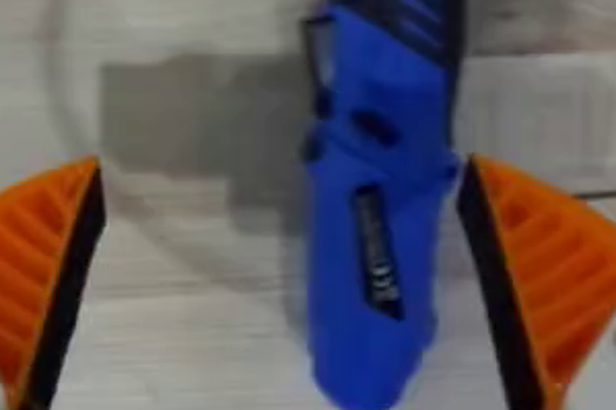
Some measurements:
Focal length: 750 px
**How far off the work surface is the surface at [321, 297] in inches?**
1.5

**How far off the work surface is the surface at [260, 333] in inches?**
0.0

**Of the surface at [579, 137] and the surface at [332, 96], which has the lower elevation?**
surface at [579, 137]

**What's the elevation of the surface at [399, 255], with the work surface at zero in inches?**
1.7

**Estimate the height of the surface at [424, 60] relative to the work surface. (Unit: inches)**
1.5

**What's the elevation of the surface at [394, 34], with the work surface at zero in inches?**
1.5

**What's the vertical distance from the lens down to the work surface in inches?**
11.0

